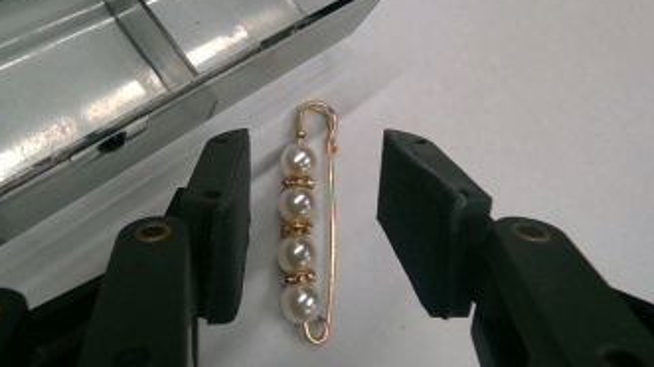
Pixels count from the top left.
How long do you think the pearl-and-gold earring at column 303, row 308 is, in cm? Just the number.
7.4
